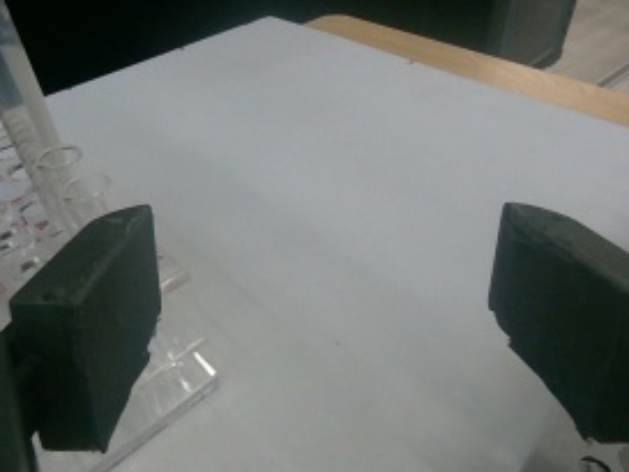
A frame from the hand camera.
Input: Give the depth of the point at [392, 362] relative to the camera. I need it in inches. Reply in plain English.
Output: I'd estimate 8.9 in.
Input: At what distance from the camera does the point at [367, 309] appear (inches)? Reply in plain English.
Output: About 9.9 in from the camera.
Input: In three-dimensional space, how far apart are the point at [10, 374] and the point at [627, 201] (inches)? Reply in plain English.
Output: Close to 13.4 in.
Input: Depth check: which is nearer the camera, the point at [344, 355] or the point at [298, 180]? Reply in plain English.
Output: Looks like the point at [344, 355].
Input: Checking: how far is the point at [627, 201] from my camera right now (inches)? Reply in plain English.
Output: Somewhere near 12.2 in.
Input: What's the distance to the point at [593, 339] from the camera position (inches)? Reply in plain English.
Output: Depth: 2.8 in.
